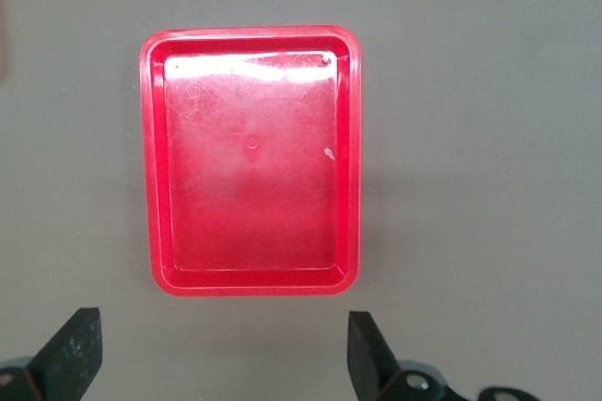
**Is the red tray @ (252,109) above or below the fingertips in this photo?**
Above.

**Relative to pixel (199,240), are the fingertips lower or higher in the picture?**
Lower.

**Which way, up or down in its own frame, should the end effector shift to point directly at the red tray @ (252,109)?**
Up.

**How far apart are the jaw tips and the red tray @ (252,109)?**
Approximately 16 in.

